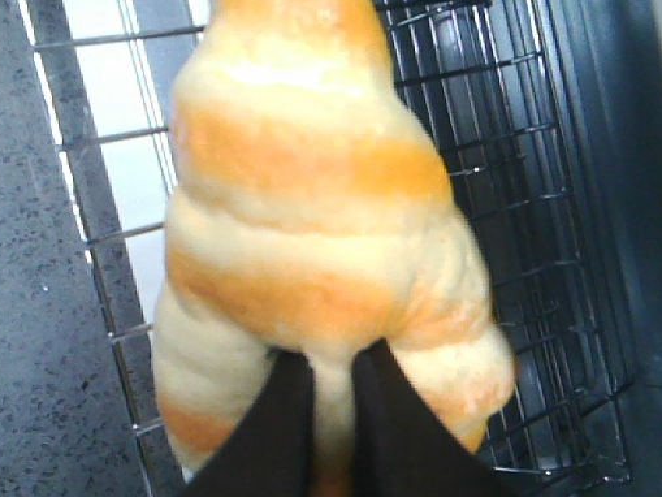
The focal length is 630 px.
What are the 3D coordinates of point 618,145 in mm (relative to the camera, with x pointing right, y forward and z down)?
(132, 291, -48)

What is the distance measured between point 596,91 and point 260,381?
0.793ft

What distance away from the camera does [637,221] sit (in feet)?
0.968

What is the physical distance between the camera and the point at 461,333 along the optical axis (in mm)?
120

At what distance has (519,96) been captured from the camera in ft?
0.939

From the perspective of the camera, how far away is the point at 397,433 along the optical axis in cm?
8.2

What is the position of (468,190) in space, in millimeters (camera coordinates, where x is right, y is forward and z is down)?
(60, 274, -25)

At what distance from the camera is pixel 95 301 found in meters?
0.220

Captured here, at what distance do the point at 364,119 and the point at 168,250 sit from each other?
0.041 m

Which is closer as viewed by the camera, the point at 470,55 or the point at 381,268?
the point at 381,268

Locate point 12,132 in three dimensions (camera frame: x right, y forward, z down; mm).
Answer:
(-103, 207, -38)

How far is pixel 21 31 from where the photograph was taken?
0.208 meters

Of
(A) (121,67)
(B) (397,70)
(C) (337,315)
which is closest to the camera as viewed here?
(C) (337,315)

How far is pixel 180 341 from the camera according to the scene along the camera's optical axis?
0.115 m

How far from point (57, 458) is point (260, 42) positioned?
166 mm

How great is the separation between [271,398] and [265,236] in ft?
0.085

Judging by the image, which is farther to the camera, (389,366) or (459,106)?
(459,106)

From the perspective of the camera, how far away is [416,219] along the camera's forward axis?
111 millimetres

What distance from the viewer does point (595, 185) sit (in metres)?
0.298

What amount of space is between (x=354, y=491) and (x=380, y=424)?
0.026 meters

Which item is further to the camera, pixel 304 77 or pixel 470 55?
pixel 470 55

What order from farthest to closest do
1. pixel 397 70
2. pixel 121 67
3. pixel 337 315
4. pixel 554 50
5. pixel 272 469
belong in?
pixel 554 50 → pixel 397 70 → pixel 121 67 → pixel 337 315 → pixel 272 469

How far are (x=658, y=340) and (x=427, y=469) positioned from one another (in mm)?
262
